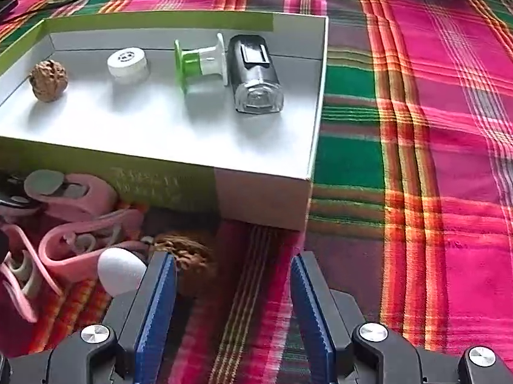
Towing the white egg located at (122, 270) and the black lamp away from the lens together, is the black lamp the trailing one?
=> no
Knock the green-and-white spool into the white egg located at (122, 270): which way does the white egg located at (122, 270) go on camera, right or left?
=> left
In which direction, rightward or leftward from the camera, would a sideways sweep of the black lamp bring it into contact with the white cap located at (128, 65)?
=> leftward
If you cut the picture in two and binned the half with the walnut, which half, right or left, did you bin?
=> left
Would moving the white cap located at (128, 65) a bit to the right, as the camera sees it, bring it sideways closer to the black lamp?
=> yes
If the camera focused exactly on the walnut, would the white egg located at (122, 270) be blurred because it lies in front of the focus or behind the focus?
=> in front of the focus
